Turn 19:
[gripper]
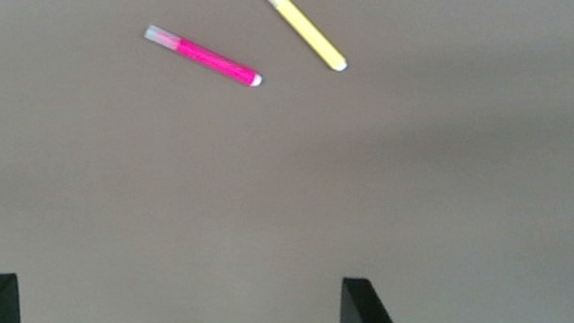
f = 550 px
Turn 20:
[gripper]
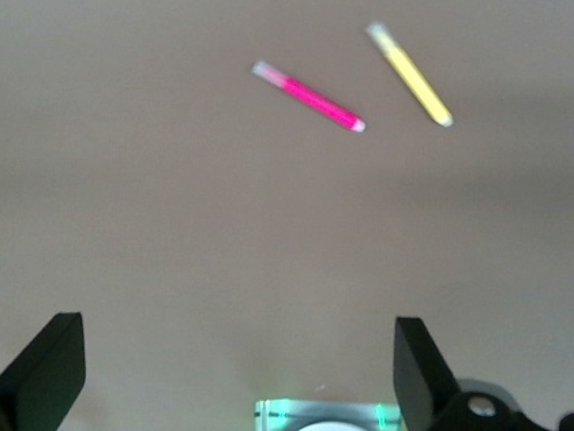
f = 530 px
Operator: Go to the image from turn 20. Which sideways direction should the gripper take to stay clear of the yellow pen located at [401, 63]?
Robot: left
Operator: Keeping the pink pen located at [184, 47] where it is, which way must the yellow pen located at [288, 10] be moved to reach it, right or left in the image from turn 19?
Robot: left
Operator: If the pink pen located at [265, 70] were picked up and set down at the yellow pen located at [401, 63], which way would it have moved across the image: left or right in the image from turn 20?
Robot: right
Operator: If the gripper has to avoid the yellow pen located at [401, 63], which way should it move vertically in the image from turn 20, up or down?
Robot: down
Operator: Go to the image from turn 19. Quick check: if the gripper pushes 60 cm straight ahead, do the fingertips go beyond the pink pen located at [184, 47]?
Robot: yes
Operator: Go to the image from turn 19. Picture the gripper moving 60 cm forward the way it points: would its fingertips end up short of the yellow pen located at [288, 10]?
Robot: no
